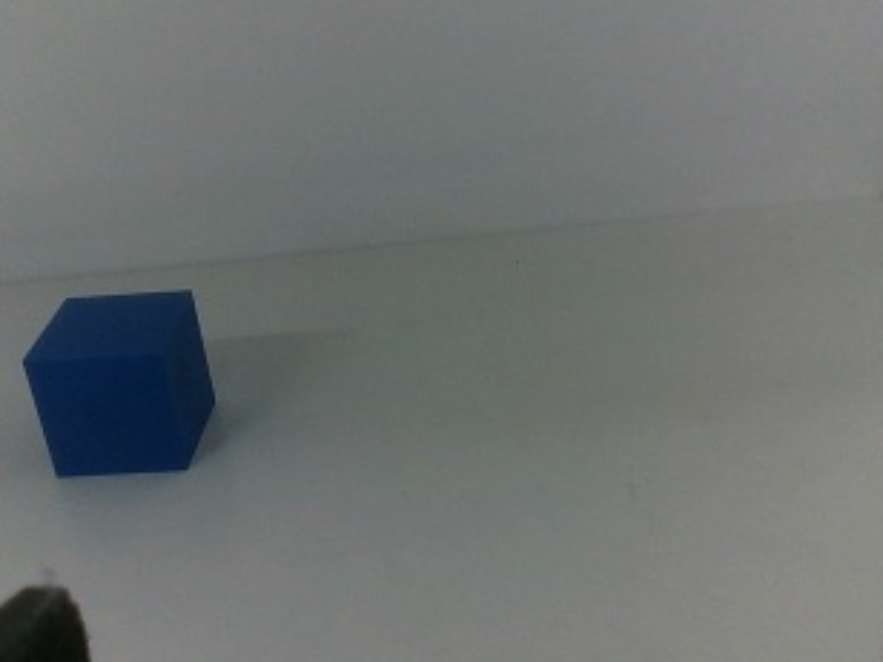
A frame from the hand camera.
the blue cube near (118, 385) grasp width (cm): 7.0
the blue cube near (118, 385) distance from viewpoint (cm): 46.7
